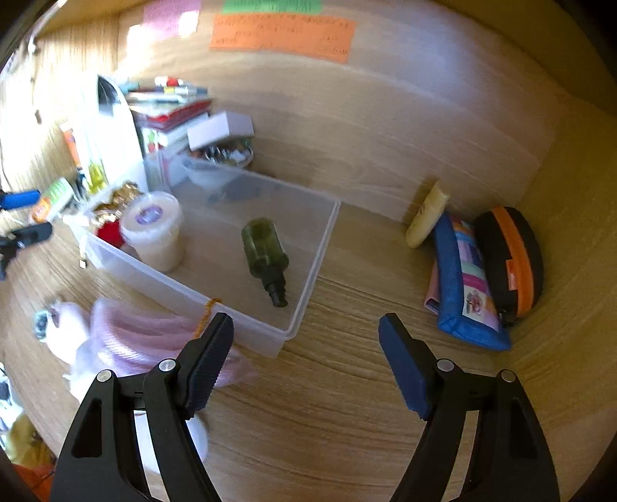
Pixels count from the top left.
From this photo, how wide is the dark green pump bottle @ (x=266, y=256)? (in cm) approx. 3.8 cm
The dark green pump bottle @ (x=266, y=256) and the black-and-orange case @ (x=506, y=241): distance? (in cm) approx. 26.7 cm
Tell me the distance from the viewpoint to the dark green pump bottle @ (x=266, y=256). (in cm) approx. 22.0 cm
